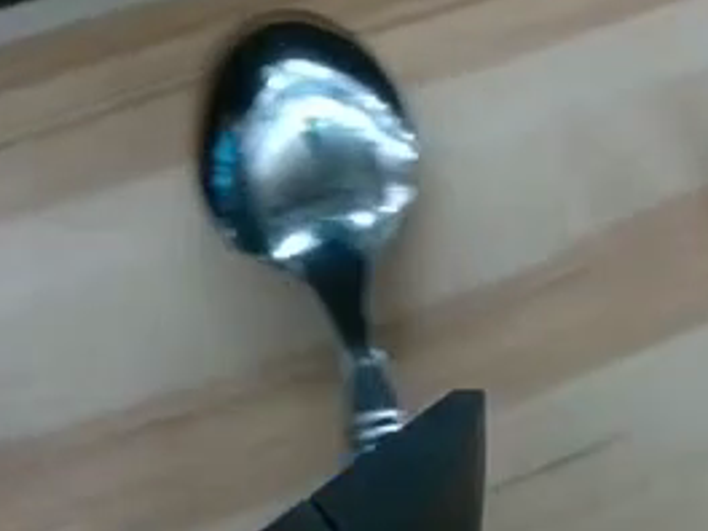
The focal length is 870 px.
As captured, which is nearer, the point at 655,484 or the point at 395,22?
the point at 655,484

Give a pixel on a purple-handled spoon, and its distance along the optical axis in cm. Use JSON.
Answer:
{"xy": [312, 191], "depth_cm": 14.3}

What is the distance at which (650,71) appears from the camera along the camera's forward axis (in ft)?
0.489

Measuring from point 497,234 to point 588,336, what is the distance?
0.023m

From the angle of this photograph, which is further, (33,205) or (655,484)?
(33,205)

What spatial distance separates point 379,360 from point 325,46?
0.177ft

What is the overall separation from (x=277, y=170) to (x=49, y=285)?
0.131ft

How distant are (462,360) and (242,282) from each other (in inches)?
1.47

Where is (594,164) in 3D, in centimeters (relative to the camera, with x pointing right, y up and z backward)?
(4.1, 1.7, -14.6)

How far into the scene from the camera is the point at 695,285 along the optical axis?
13.9 cm

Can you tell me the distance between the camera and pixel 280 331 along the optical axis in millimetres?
144

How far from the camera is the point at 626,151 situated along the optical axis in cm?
14.6

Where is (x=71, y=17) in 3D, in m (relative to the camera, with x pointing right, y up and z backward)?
(-0.046, 0.042, -0.161)

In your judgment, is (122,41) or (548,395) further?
(122,41)

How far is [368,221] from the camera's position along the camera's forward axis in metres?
0.143

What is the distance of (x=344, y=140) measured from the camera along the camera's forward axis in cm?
14.6

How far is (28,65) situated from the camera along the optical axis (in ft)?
0.522

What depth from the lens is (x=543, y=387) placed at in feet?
0.453
